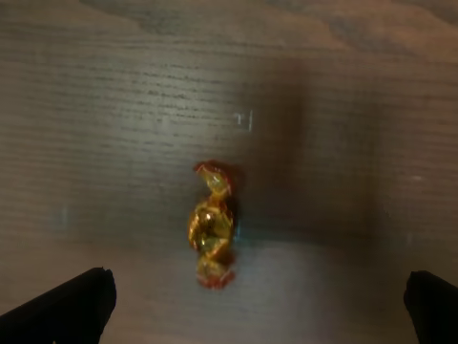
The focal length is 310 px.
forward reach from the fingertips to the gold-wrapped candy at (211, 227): 3 cm
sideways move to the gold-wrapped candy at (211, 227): 2 cm left
